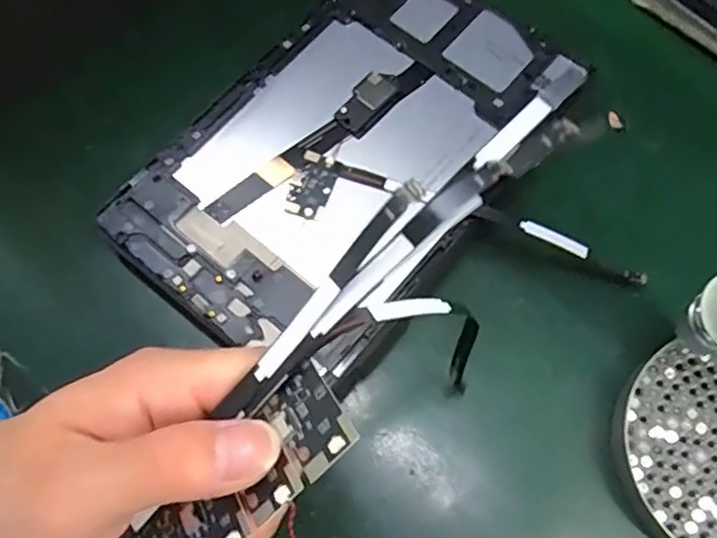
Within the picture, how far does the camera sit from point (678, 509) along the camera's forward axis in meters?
0.26

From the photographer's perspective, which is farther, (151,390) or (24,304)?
(24,304)

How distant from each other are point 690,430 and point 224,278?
23.4 centimetres

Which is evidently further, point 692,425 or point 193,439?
point 692,425

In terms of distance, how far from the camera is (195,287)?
0.30m

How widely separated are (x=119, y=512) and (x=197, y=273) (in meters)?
0.15

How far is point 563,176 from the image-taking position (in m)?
0.35

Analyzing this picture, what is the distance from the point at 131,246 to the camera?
0.30m

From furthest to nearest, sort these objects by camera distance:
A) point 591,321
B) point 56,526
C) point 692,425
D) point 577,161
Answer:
point 577,161 → point 591,321 → point 692,425 → point 56,526

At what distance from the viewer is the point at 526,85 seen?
1.104 feet

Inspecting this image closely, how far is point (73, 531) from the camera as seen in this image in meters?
0.16

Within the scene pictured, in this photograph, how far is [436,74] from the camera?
340mm

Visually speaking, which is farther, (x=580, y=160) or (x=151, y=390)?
(x=580, y=160)

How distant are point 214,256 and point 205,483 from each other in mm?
156

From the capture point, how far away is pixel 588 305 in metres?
0.32

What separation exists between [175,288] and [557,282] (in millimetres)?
197

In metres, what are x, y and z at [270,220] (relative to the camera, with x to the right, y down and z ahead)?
(-0.044, -0.024, 0.307)

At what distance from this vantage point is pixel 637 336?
306mm

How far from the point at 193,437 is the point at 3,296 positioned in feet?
0.72

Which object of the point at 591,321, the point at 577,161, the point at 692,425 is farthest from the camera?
the point at 577,161

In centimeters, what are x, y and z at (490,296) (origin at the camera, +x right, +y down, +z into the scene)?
(6.9, 1.5, 31.4)

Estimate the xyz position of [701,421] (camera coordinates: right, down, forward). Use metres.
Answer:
(0.163, 0.072, 0.277)

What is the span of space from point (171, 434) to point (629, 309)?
24.2 centimetres
